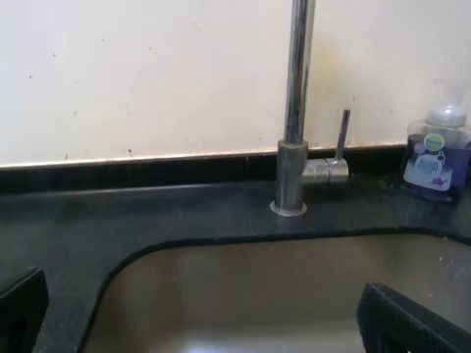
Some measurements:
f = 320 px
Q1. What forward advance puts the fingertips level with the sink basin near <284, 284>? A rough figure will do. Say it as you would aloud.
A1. twenty-three centimetres

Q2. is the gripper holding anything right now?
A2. no, its fingers are apart with nothing between them.

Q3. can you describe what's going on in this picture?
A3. it's a view over a sink set into a dark countertop, with a shiny metal tap standing behind the basin. a pump bottle with purple liquid sits on the right, and there's a pale wall at the back. two dark gripper fingers poke in at the lower corners.

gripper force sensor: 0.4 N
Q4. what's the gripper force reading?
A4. 0.4 N

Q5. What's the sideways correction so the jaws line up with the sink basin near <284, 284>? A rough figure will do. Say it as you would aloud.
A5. right ten centimetres

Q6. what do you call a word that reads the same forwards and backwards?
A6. it's called a palindrome, like 'level'.

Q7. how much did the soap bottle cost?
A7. i can't tell the price of the soap bottle from a photo.

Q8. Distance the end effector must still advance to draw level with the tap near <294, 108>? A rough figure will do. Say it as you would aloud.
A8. thirty centimetres

